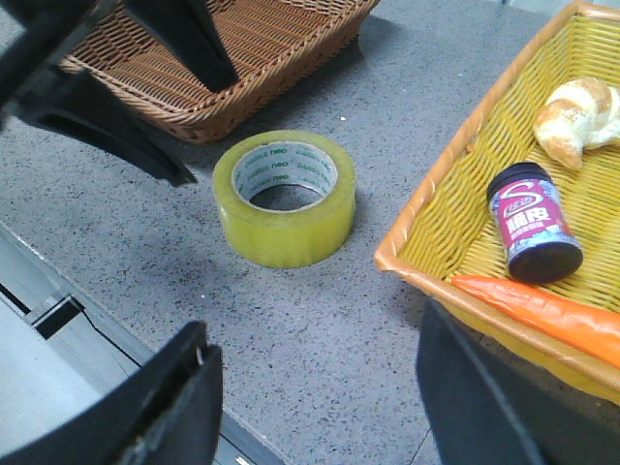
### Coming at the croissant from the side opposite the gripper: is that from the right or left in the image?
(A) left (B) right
(B) right

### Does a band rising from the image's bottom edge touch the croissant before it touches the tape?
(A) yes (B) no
(B) no

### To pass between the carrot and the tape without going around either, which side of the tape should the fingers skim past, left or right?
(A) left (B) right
(B) right

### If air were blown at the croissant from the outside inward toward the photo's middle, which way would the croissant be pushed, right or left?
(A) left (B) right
(A) left

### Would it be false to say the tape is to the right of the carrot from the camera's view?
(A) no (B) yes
(B) yes

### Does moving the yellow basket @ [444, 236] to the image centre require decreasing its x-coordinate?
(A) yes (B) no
(A) yes

